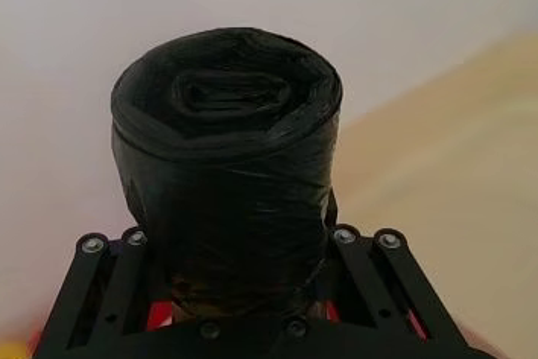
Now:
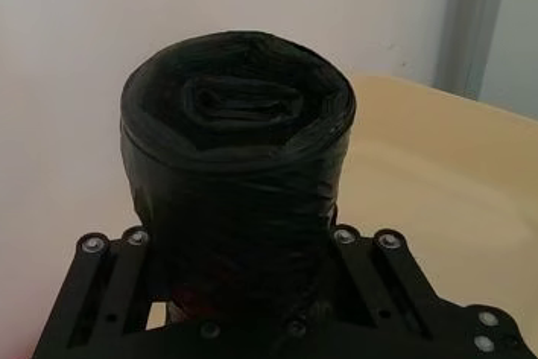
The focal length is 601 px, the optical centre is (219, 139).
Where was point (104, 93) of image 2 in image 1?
[326, 8]
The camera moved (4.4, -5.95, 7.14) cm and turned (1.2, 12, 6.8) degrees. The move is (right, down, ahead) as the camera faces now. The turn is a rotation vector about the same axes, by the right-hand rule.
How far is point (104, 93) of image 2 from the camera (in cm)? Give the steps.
In image 1: (326, 8)
Lens distortion: small
Corrected for the turn = (326, 8) rotated by (-1.2, -12, -6.8) degrees = (184, 19)
Parallax in x = 184 − 104 = 80 px
Pixels from centre = 184 − 219 = -35 px
Depth = (focal length × move right − pixels from centre × move ahead) / parallax = (601 × 4.4 − (-35) × 7.14) / 80 = (2644.4 − (-249.9)) / 80 = 2894.3 / 80 = 36.2 cm
